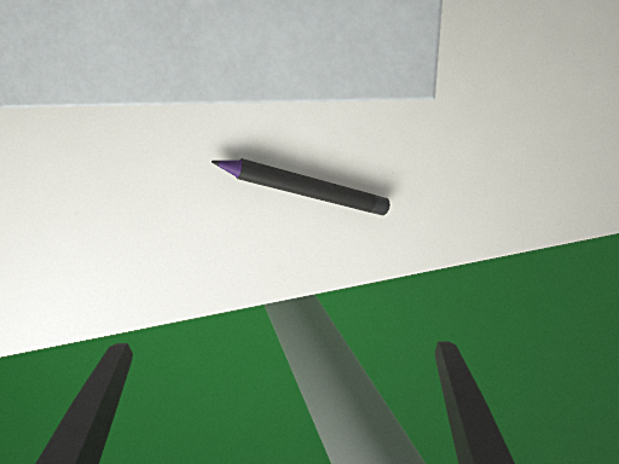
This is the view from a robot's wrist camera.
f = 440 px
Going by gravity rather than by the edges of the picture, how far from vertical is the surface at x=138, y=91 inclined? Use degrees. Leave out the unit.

65

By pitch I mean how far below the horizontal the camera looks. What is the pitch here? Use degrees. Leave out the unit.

62

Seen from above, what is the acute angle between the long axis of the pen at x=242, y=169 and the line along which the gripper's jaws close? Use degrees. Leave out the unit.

20

